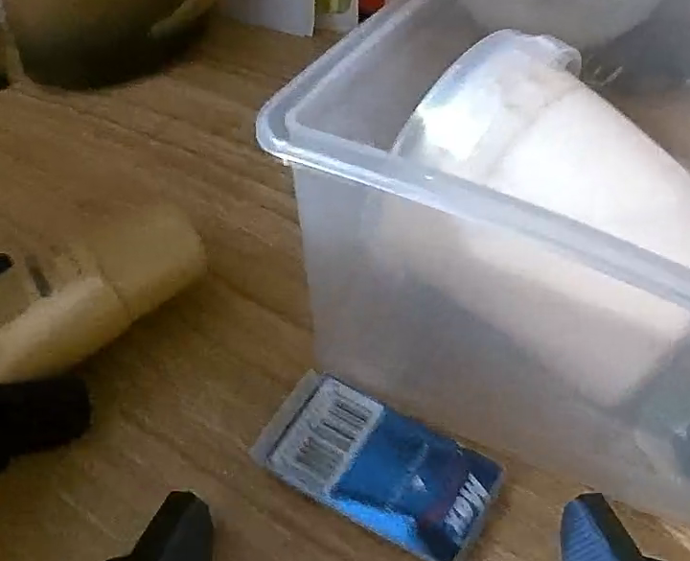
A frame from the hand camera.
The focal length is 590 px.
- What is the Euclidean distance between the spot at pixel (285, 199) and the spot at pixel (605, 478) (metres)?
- 0.123 metres
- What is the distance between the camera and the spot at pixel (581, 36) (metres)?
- 0.201 metres
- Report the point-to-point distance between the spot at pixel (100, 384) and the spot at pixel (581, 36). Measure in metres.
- 0.202 metres
